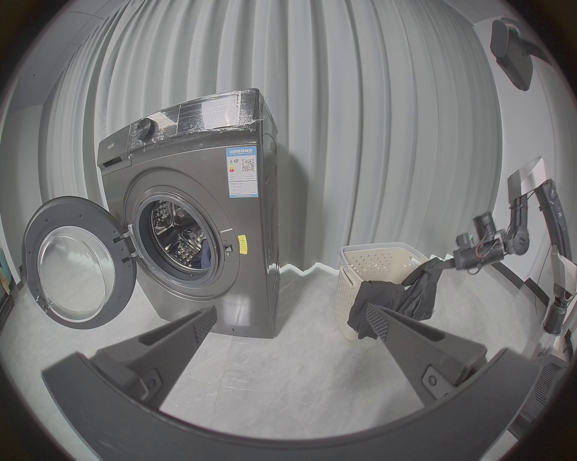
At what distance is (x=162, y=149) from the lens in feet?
0.947

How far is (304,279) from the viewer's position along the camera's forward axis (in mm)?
966

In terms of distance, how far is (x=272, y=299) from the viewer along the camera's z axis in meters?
0.534

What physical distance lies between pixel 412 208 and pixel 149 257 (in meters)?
1.461

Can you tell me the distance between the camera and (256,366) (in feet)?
1.560

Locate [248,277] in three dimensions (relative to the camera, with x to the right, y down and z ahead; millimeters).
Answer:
(-116, 137, 434)

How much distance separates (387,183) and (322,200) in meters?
0.448

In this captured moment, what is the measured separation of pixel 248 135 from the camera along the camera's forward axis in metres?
0.285

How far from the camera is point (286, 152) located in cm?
79.7

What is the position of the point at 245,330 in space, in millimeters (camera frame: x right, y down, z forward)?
(-176, 408, 554)

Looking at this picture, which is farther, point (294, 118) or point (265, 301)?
point (294, 118)

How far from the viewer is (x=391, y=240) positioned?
965 millimetres

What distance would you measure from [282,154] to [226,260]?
625 mm

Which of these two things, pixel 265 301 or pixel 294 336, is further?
pixel 294 336

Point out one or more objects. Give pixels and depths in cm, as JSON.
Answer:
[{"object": "garment", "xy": [391, 296], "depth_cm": 39.5}, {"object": "basket", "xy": [372, 264], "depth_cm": 68.7}]

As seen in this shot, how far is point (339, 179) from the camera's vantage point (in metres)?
0.836

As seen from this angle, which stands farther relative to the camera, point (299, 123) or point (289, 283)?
point (289, 283)

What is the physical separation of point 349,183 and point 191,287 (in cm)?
87.8
